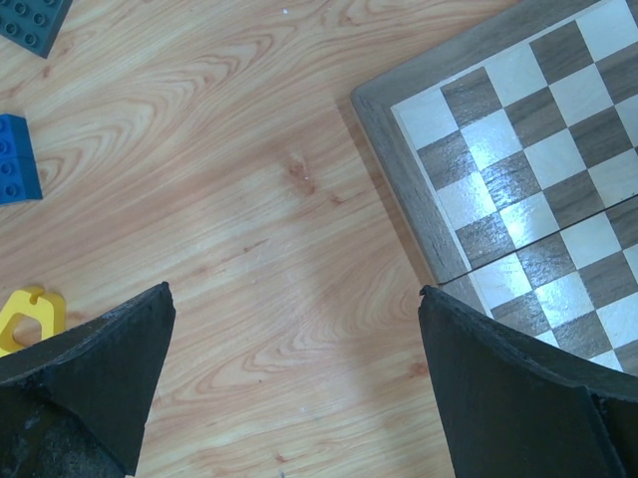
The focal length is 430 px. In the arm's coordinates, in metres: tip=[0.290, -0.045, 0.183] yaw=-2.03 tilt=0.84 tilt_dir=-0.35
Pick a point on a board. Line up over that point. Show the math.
Board: at (567, 149)
Spot straight below the gripper: (323, 253)
Error right in the image ≈ 0.157 m
Error up in the image ≈ 0.072 m
Image right, in the arm's axes = (cos(yaw), sin(yaw)) = (cos(-2.03), sin(-2.03)) = (-0.443, -0.896)
Image up, in the arm's axes = (-sin(yaw), cos(yaw)) = (0.896, -0.443)
Move = error right × image right + error up × image up = 0.157 × (-0.443, -0.896) + 0.072 × (0.896, -0.443) = (-0.005, -0.173) m
Goal = tip + move = (0.290, -0.045) + (-0.005, -0.173) = (0.285, -0.218) m
Distance to move = √((-0.005)² + (-0.173)²) = 0.173 m
Lined up already (within 0.02 m)? 0.173 ≥ 0.02, so no
